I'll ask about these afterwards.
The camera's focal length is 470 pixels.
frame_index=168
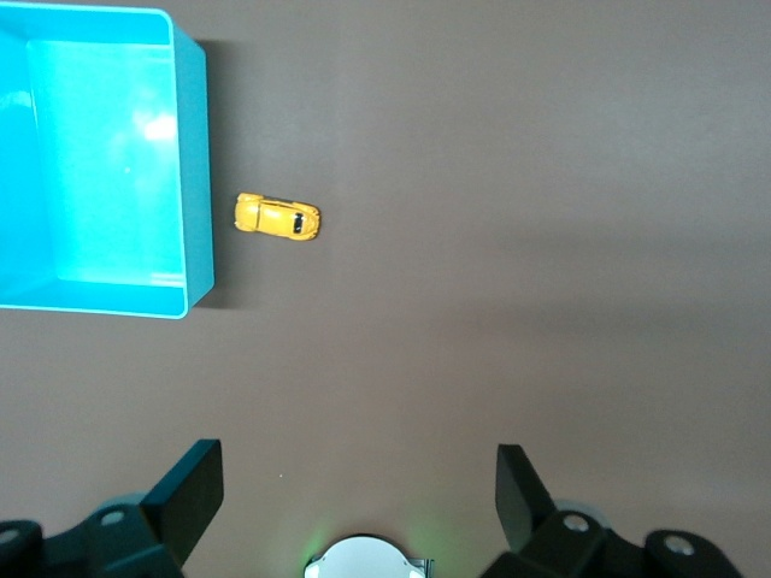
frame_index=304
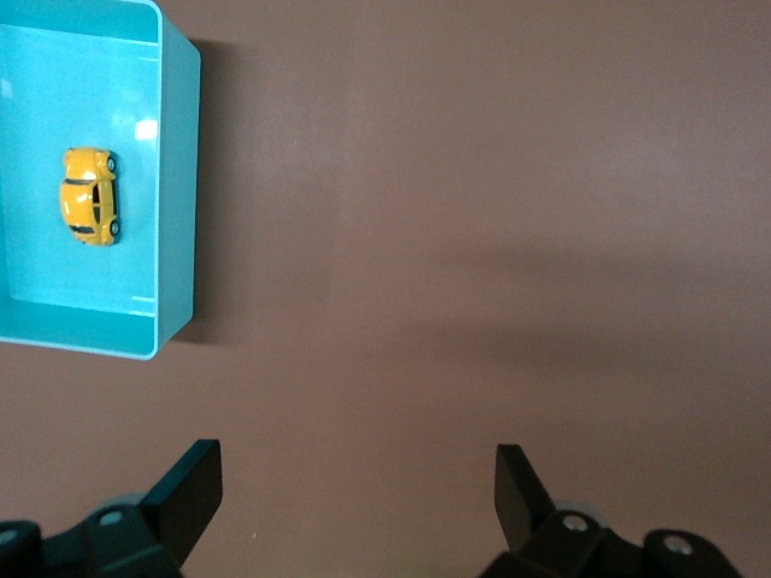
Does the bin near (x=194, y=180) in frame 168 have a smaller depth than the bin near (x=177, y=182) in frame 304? no
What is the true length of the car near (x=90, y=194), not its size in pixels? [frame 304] 10.2 cm
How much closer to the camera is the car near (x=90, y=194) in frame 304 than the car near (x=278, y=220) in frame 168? 8.8 cm
